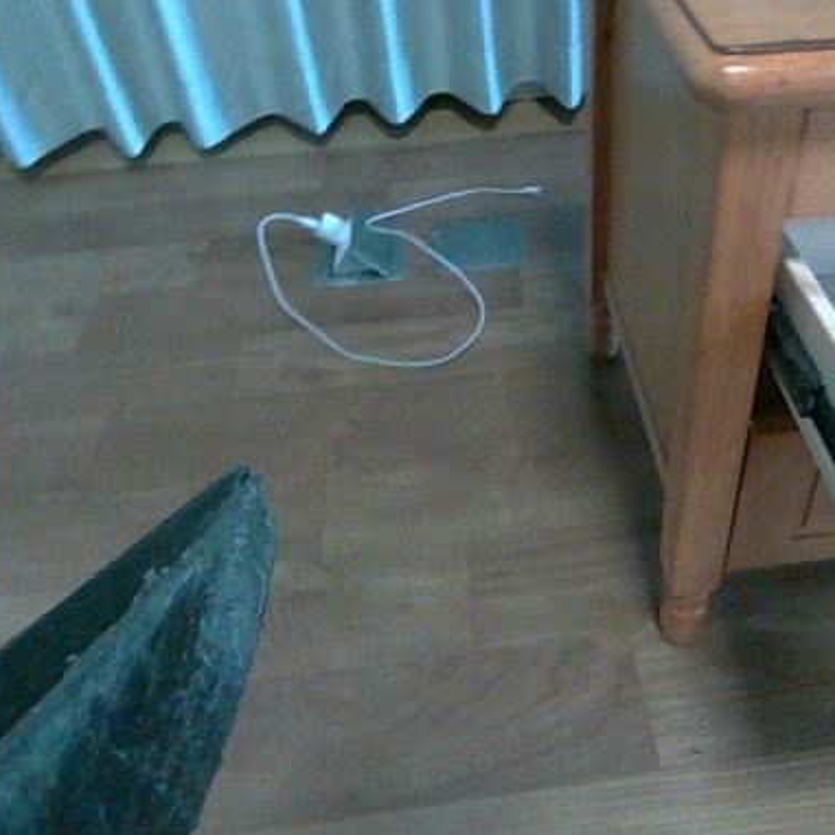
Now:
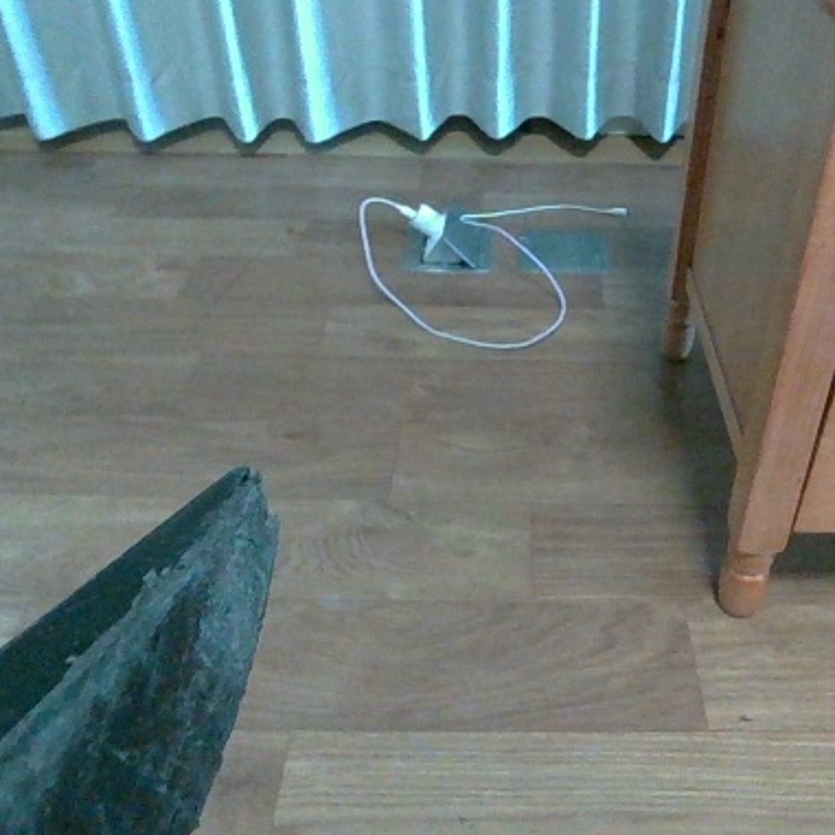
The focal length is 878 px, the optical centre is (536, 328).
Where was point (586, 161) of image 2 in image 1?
[494, 134]
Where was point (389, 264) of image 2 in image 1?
[298, 280]
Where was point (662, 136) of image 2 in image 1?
[570, 102]
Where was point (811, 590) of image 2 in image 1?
[754, 600]
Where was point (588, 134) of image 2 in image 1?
[493, 108]
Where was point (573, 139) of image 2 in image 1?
[477, 113]
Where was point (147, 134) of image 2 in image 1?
[24, 158]
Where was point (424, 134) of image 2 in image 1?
[320, 126]
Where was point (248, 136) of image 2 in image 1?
[134, 148]
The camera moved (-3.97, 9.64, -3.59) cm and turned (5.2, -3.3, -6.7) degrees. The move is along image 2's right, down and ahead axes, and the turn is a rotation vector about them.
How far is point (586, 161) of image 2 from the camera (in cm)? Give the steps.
Same point in image 1: (494, 134)
Lens distortion: small
Corrected for the turn = (494, 134) rotated by (-5.2, 3.3, 6.7) degrees = (563, 215)
Disparity in y = 215 - 161 = 54 px
Pixels from centre = 215 - 328 = -113 px
Depth = (focal length · move down - pixels from centre · move ahead) / disparity = (878 · 9.64 - (-113) · (-3.59)) / 54 = (8463.92 - 405.67) / 54 = 8058.25 / 54 = 149.2 cm
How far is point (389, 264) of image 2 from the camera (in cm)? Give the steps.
Same point in image 1: (298, 280)
Lens distortion: small
Corrected for the turn = (298, 280) rotated by (-5.2, 3.3, 6.7) degrees = (354, 336)
Disparity in y = 336 - 264 = 72 px
Pixels from centre = 336 - 328 = 8 px
Depth = (focal length · move down - pixels from centre · move ahead) / disparity = (878 · 9.64 - 8 · (-3.59)) / 72 = (8463.92 - (-28.72)) / 72 = 8492.64 / 72 = 118.0 cm
